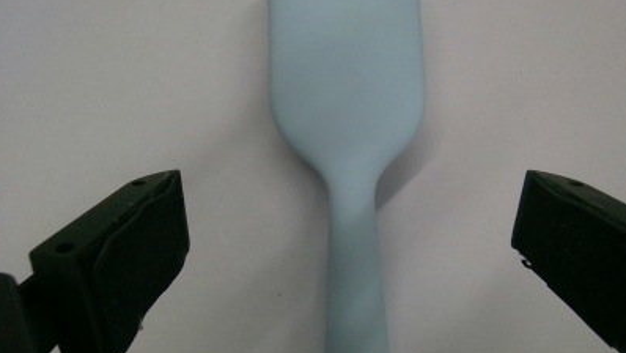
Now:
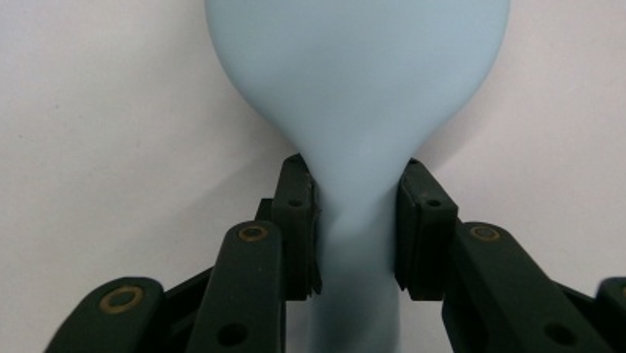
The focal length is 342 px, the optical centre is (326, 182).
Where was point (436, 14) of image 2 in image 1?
[388, 85]
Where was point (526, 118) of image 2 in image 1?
[461, 145]
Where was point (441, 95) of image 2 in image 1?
[395, 125]
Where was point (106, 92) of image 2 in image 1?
[199, 139]
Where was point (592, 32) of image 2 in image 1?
[497, 92]
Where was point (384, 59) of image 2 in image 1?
[362, 108]
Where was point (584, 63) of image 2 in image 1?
[495, 110]
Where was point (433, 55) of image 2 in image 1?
[388, 105]
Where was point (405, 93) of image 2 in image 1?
[375, 126]
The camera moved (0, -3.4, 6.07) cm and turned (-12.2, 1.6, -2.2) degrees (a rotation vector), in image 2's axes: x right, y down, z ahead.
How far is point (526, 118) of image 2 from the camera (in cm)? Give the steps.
In image 1: (461, 145)
Lens distortion: small
Without the rotation = (461, 145) rotated by (12.2, -1.6, 2.2) degrees = (459, 75)
Parallax in x = 459 − 526 = -67 px
Pixels from centre = 459 − 326 = 133 px
Depth = (focal length × move right − pixels from centre × move ahead) ÷ parallax = (342 × 0 − 133 × 6.07) ÷ (-67) = (0 − 807.31) ÷ (-67) = -807.31 ÷ (-67) = 12.0 cm
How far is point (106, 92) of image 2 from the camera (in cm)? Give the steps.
In image 1: (199, 139)
Lens distortion: small
Without the rotation = (199, 139) rotated by (12.2, -1.6, 2.2) degrees = (184, 55)
Parallax in x = 184 − 106 = 78 px
Pixels from centre = 184 − 326 = -142 px
Depth = (focal length × move right − pixels from centre × move ahead) ÷ parallax = (342 × 0 − (-142) × 6.07) ÷ 78 = (0 − (-861.94)) ÷ 78 = 861.94 ÷ 78 = 11.1 cm
